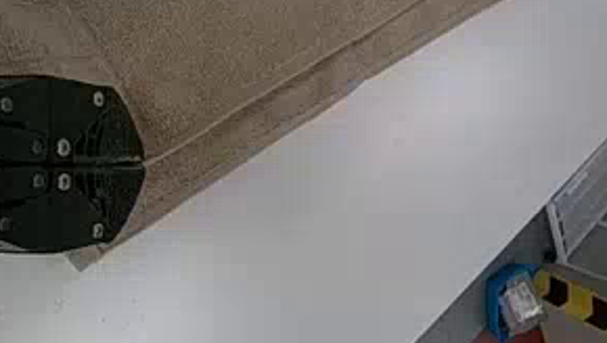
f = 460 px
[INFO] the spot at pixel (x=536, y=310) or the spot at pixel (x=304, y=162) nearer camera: spot at pixel (x=304, y=162)
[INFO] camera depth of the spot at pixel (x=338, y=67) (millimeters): 309
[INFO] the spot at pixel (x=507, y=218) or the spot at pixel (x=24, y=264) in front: spot at pixel (x=24, y=264)
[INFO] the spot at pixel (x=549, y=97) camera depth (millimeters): 446
